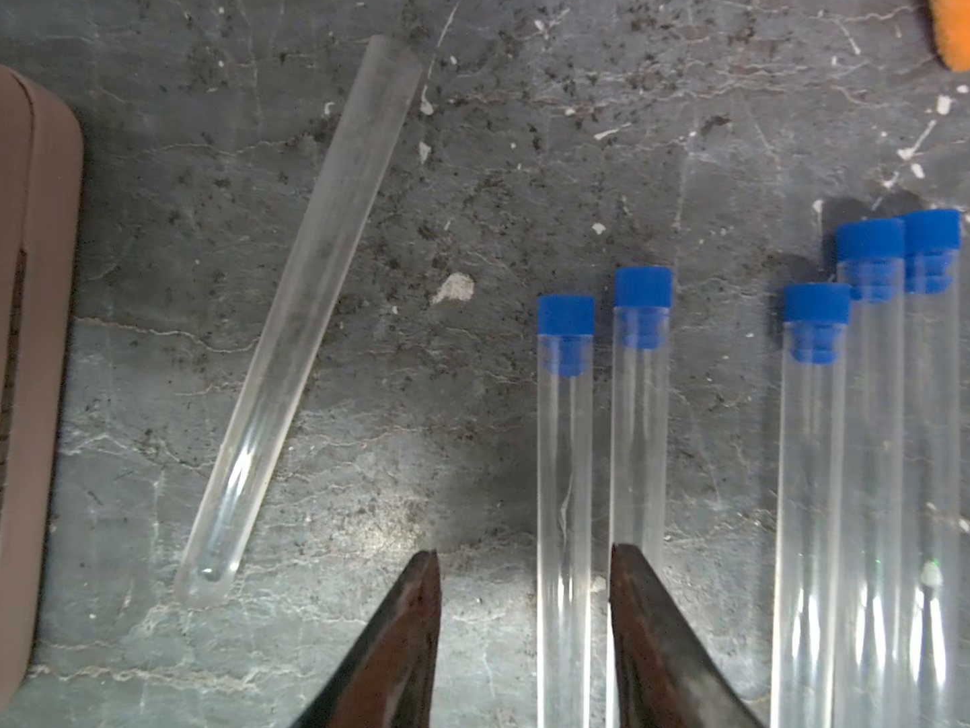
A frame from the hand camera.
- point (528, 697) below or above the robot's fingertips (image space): below
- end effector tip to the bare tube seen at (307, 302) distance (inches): 3.6
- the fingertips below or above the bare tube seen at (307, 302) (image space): below
